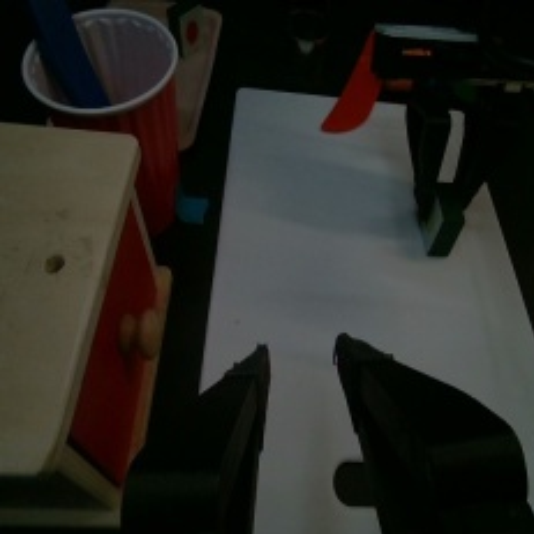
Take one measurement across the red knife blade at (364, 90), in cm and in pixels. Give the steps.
Real size: about 3.8 cm
Endpoints: (347, 81), (375, 96)
Size in pixels = sqrt((375 - 347)^2 + (96 - 81)^2) = 32 px
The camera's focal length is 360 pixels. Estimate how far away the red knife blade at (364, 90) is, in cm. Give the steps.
Distance from the camera = focal length * real size / size in pixels = 360 * 3.8 / 32 = 42.8 cm
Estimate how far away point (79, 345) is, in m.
0.149
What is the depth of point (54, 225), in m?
0.172
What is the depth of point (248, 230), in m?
0.325
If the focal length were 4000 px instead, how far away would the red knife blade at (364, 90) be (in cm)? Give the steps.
Distance from the camera = focal length * real size / size in pixels = 4000 * 3.8 / 32 = 475.0 cm
